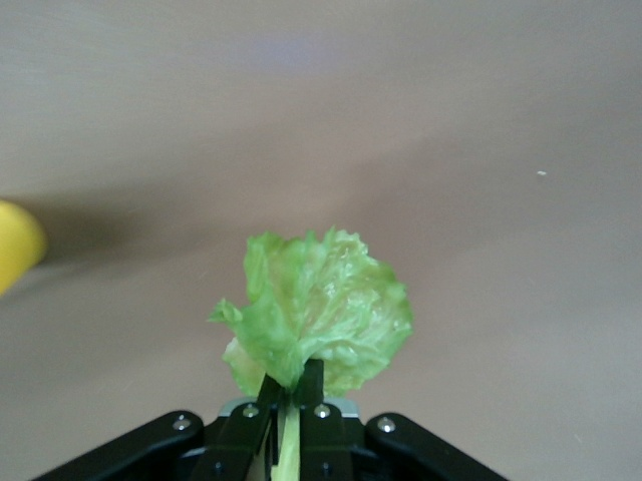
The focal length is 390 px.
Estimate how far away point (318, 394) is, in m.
0.131
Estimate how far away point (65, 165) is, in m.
0.215
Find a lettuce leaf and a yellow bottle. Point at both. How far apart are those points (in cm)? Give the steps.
Lettuce leaf: pixel (328, 303), depth ~ 15.7 cm
Yellow bottle: pixel (23, 239), depth ~ 22.0 cm
Offset in the image plane ~ 17.6 cm
Depth offset = 22.0 - 15.7 = 6.3 cm
Distance = sqrt(offset in the image plane**2 + depth offset**2) = sqrt(17.6**2 + 6.3**2) = 18.7 cm
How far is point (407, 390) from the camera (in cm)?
31.8
